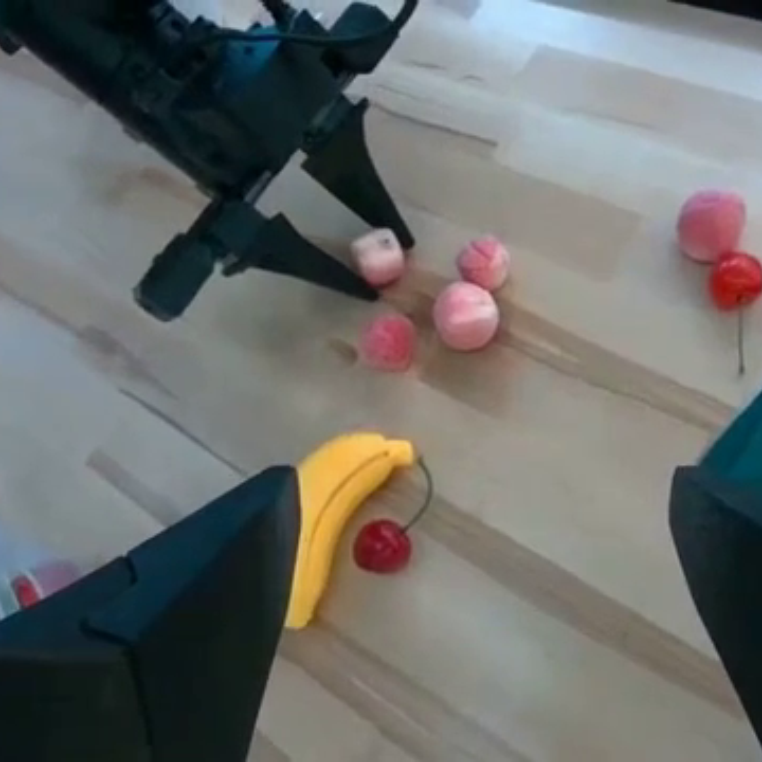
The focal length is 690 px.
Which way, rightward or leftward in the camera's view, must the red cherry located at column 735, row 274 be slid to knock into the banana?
Leftward
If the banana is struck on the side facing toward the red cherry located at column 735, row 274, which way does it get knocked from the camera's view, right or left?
Left
